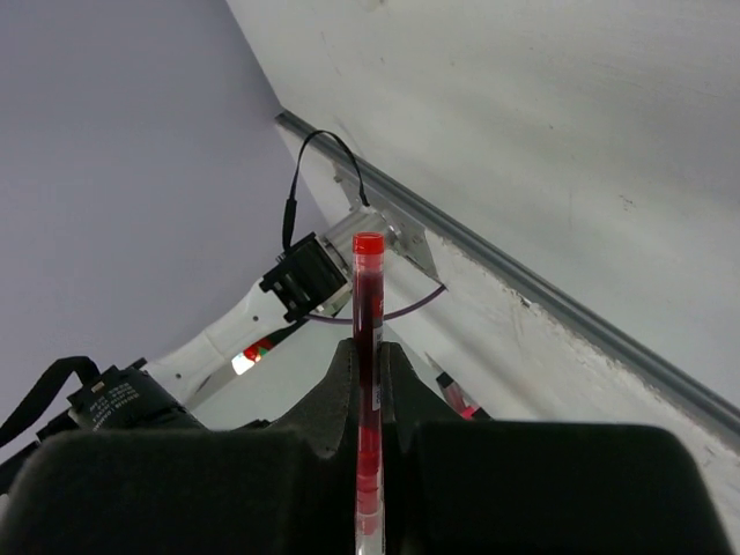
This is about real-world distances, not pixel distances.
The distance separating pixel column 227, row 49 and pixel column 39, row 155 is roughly two hundred eighty-eight millimetres.
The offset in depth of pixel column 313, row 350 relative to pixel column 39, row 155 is seven hundred millimetres.
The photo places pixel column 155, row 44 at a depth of five hundred ninety-three millimetres.
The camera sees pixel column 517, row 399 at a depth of six hundred twenty-eight millimetres.
